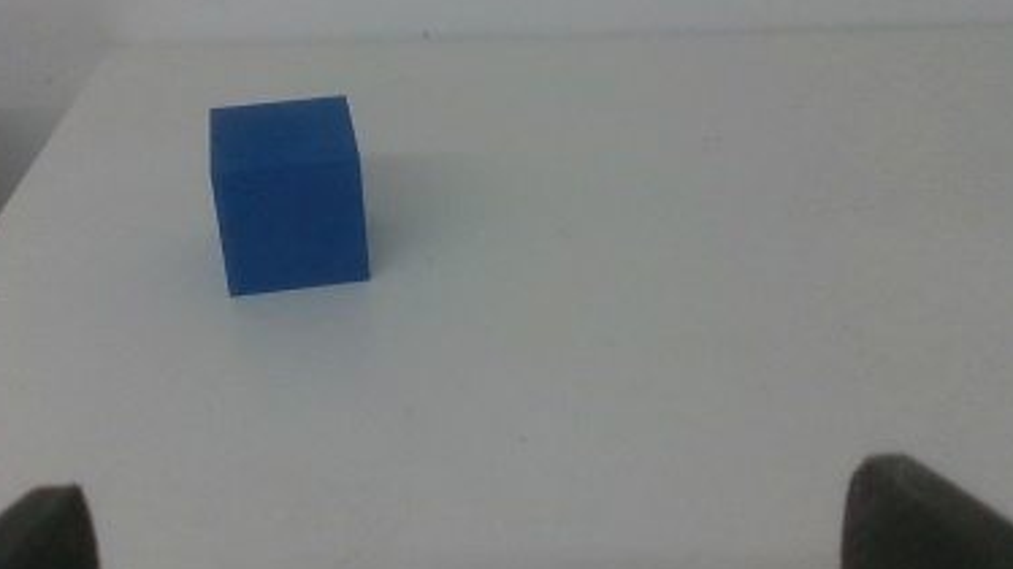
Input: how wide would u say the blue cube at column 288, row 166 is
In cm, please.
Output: I'd put it at 5.2 cm.
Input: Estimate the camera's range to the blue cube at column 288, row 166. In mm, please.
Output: 421 mm or so.
